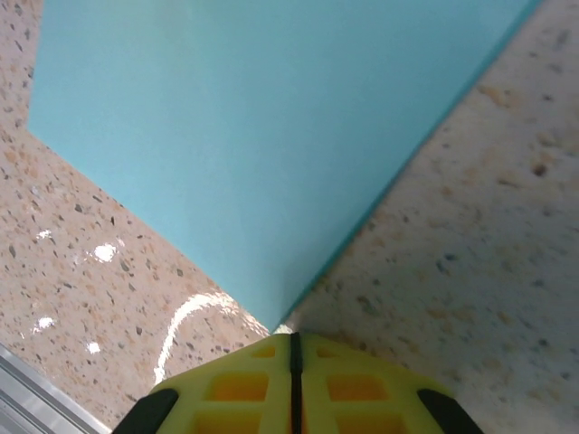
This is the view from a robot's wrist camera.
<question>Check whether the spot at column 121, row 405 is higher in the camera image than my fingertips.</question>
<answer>no</answer>
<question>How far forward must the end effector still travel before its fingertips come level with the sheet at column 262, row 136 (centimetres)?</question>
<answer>1.0 centimetres</answer>
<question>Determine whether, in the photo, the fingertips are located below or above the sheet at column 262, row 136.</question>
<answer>below</answer>
